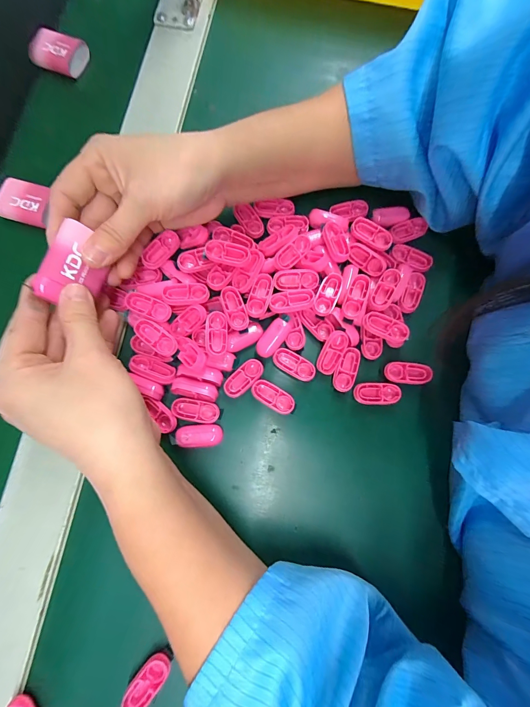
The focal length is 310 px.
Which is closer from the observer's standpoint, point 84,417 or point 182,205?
point 84,417

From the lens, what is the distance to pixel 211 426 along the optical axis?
228 mm

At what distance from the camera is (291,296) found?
0.237 metres

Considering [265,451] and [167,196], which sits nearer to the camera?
[167,196]

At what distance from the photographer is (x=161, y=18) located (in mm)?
302

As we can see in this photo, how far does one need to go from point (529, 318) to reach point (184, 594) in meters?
0.234

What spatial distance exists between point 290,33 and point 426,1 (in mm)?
152

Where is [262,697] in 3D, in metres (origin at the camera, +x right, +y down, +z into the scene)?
(-0.001, 0.153, 0.140)

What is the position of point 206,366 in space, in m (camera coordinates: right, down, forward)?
(-0.043, 0.010, 0.233)

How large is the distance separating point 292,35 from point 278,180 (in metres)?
0.201

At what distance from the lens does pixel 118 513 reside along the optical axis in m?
0.156

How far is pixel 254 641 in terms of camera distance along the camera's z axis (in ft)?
0.482

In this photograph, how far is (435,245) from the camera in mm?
269

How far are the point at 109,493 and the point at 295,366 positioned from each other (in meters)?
0.142

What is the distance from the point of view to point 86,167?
19.4cm

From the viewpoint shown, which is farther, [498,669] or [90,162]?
[90,162]

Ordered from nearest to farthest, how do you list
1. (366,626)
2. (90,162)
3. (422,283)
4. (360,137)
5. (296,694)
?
(296,694), (366,626), (90,162), (360,137), (422,283)

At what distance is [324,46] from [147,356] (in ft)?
1.112

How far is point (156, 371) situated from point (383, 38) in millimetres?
384

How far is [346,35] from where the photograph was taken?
1.009ft

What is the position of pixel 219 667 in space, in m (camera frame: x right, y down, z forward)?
(-0.021, 0.145, 0.145)

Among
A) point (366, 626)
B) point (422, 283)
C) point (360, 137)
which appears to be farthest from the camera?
point (422, 283)

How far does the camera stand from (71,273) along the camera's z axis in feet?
0.631
